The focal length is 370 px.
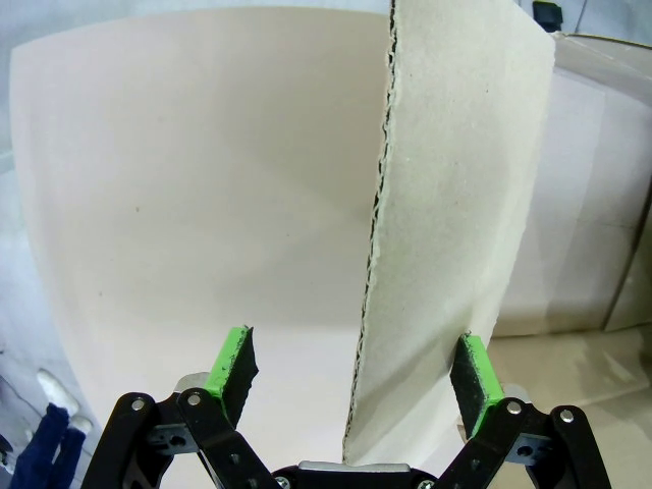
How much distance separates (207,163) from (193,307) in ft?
0.415

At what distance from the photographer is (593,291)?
0.305 metres

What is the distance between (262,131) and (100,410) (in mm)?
389

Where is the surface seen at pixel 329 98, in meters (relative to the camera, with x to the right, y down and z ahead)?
(0.002, -0.101, 0.233)

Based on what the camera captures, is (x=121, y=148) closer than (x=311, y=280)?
Yes

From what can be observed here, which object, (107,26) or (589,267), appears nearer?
(107,26)

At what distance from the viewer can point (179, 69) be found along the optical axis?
0.219m

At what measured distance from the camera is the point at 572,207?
0.266 metres

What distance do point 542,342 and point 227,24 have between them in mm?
385

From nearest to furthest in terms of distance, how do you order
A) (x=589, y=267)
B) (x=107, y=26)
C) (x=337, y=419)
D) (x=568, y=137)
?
(x=107, y=26)
(x=568, y=137)
(x=589, y=267)
(x=337, y=419)

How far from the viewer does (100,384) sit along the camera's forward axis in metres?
0.347

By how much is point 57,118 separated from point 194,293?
188 millimetres

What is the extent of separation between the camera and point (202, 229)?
27.1 cm

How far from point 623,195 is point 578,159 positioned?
75 mm

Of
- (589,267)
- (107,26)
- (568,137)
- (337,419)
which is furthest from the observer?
(337,419)

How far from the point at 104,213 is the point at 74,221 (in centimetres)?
3.4

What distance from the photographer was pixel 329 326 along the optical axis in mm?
314

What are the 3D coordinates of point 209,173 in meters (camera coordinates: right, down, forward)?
(-0.084, -0.055, 0.252)

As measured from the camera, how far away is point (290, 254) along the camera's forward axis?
11.11 inches

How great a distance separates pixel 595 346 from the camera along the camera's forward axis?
0.303 metres

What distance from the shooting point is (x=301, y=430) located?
14.89 inches

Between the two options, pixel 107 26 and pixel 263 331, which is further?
pixel 263 331

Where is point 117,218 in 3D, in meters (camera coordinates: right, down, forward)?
(-0.167, -0.025, 0.264)
